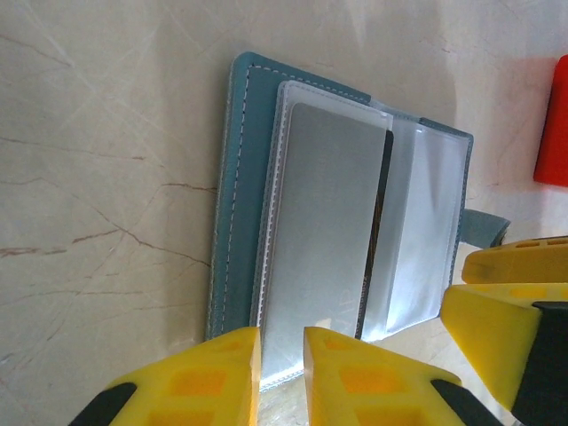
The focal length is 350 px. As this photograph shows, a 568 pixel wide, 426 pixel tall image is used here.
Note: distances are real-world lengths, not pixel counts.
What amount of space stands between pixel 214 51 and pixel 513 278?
6.59 inches

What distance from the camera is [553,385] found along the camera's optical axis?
98mm

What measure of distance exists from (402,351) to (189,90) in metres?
0.174

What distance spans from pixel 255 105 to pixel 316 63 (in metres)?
0.036

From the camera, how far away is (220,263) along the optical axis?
0.319ft

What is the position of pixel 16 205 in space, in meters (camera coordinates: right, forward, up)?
(-0.052, 0.068, 0.002)

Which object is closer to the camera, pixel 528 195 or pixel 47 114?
pixel 47 114

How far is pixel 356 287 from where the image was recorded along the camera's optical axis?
0.442 ft

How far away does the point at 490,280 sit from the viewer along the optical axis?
0.565 ft

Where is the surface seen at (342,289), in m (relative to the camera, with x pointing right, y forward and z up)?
(0.023, 0.129, -0.028)

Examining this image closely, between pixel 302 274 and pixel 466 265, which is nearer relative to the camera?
pixel 302 274

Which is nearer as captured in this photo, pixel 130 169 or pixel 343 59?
pixel 130 169

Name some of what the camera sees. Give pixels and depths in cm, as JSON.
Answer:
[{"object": "silvery credit card", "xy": [326, 223], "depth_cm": 11.6}]

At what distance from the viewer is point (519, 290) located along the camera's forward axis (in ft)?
0.377

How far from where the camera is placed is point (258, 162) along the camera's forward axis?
3.80 inches

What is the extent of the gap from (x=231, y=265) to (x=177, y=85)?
49 millimetres

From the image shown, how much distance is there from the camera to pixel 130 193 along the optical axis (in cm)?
8.2

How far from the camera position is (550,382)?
0.099m
